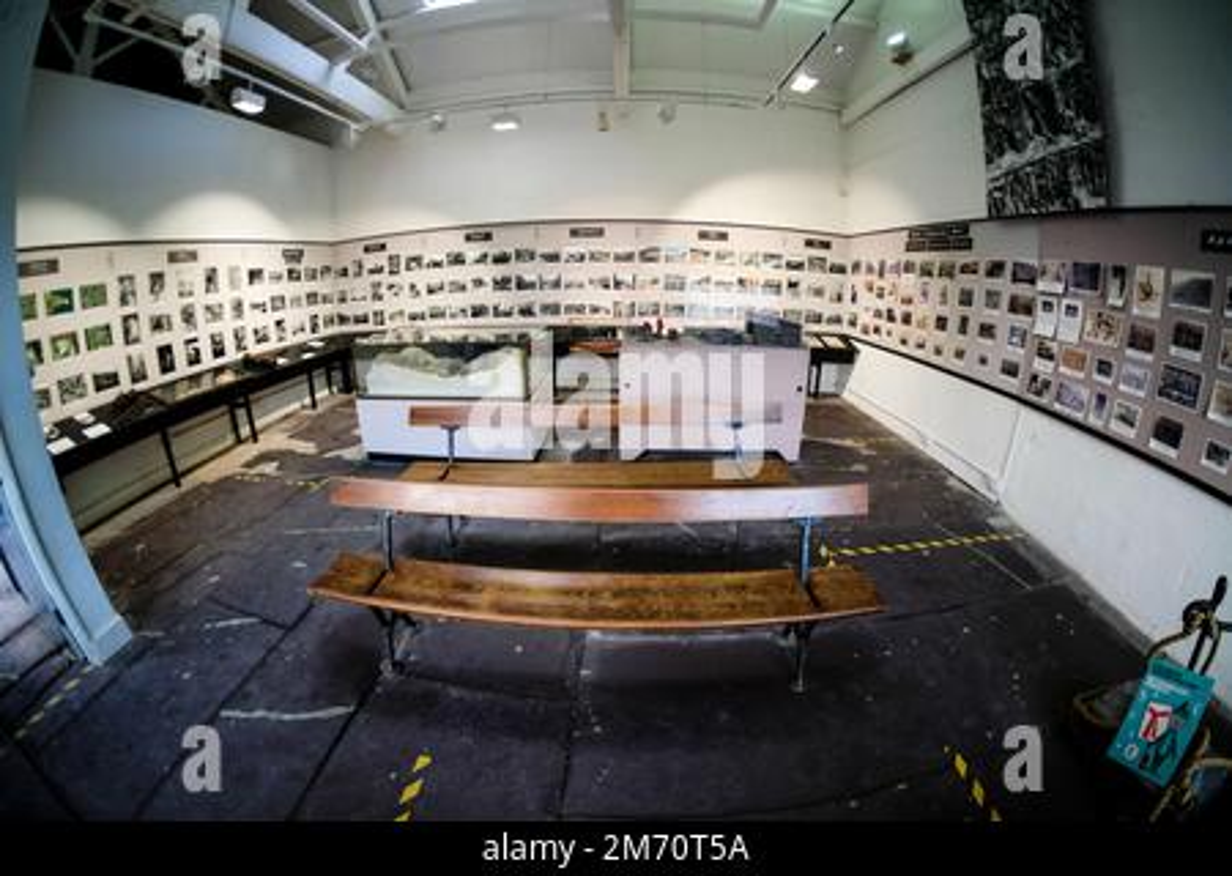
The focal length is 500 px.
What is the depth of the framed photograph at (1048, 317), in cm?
392.2
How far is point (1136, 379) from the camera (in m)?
3.177
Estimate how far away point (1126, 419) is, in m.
3.234
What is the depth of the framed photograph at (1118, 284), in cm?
329.7
